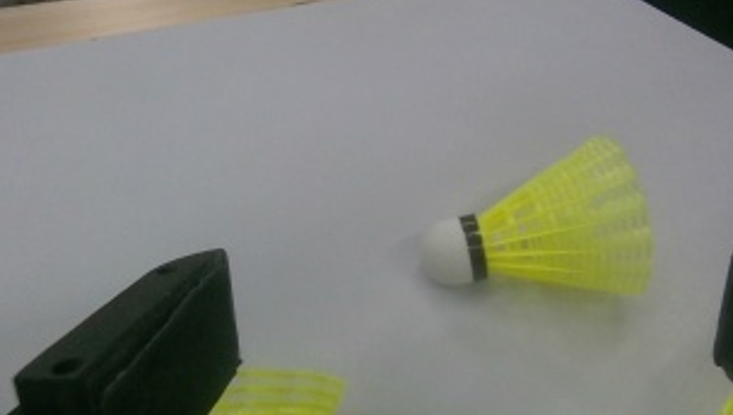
[request] Any idea how far the spot at [213, 237] is from the spot at [239, 150]?
(A) 6 centimetres (B) 3 centimetres
[reply] (A)
[request] Which has more distance from the camera: the spot at [553, 61] or the spot at [213, 237]?
(A) the spot at [553, 61] (B) the spot at [213, 237]
[reply] (A)
[request] Find the depth of the spot at [239, 150].
(A) 26 centimetres (B) 45 centimetres (C) 15 centimetres (D) 76 centimetres
[reply] (A)
[request] What is the distance between the camera and the spot at [160, 90]?
(A) 55 centimetres (B) 8 centimetres (C) 16 centimetres (D) 29 centimetres
[reply] (D)
